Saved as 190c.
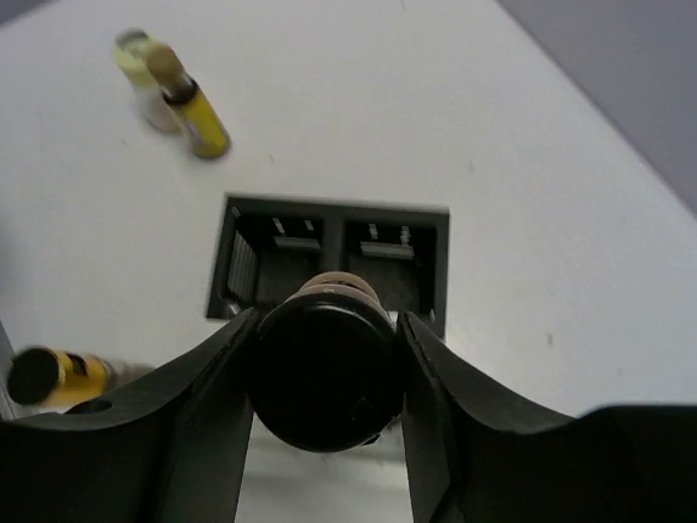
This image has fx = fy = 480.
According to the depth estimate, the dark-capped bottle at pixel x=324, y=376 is 12.2 cm from the camera.
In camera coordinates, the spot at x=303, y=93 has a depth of 59.9 cm.
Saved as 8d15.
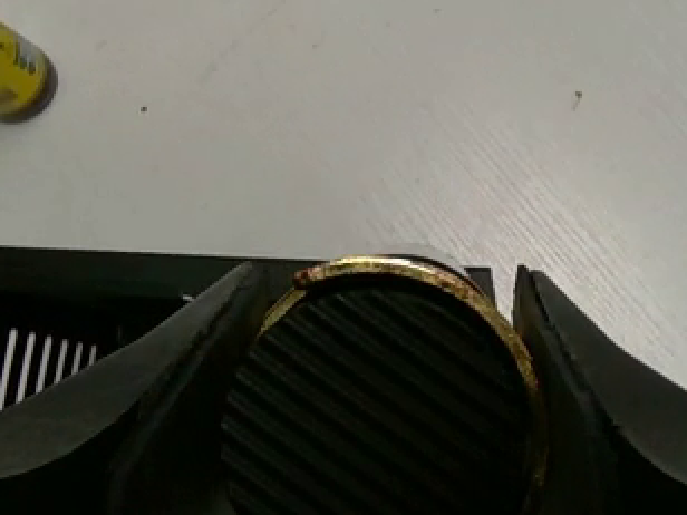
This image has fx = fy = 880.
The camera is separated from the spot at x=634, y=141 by 42.2 cm.
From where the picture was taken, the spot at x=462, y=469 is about 11.6 cm away.
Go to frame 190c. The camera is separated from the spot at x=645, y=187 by 54.4 cm.
